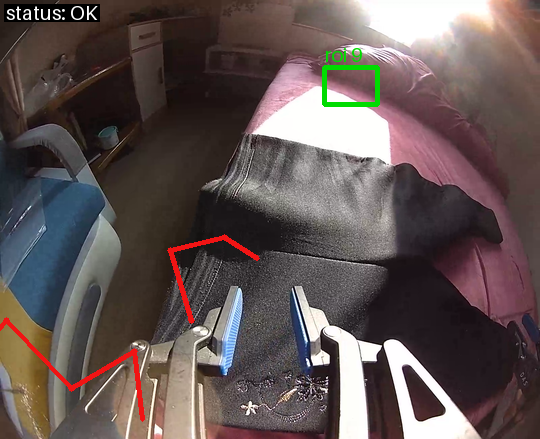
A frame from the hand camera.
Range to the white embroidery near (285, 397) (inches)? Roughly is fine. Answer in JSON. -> {"result_in": 6}
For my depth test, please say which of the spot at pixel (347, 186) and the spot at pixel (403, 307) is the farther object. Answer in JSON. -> {"result": "spot at pixel (347, 186)"}
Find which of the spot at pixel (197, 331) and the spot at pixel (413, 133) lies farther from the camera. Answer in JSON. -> {"result": "spot at pixel (413, 133)"}
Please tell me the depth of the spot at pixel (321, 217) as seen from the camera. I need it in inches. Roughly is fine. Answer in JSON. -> {"result_in": 9}
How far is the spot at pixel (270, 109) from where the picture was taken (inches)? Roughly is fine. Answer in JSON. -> {"result_in": 16}
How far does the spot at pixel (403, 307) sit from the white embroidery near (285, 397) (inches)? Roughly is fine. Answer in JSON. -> {"result_in": 7}
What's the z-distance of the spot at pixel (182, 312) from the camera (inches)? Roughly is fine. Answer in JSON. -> {"result_in": 7}
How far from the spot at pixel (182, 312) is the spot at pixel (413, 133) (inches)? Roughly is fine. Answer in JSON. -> {"result_in": 32}
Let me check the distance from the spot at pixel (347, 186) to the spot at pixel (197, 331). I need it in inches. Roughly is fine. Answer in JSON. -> {"result_in": 11}
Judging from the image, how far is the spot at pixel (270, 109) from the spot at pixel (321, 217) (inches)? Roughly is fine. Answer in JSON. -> {"result_in": 13}
